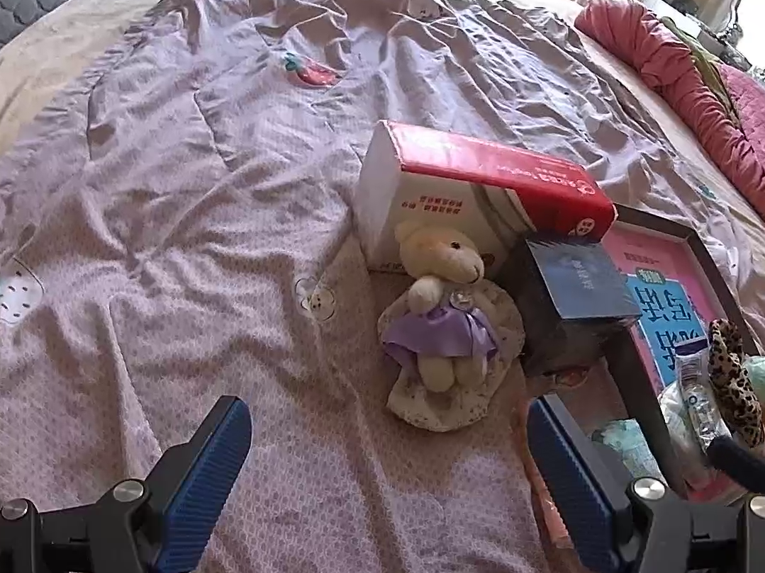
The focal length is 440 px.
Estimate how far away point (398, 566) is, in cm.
17.9
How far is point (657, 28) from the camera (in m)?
0.895
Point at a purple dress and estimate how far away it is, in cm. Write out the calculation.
Position in the image: (453, 331)
Endpoints: (398, 361), (487, 318)
Span in pixels = √((487 - 398)² + (361 - 318)²) = 99 px
Physical span ≈ 5.6 cm
Distance = focal length · physical span / span in pixels = 440 · 5.6 / 99 = 24.9 cm
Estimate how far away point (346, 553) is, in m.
0.177
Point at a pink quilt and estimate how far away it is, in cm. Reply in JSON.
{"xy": [752, 155], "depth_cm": 72.5}
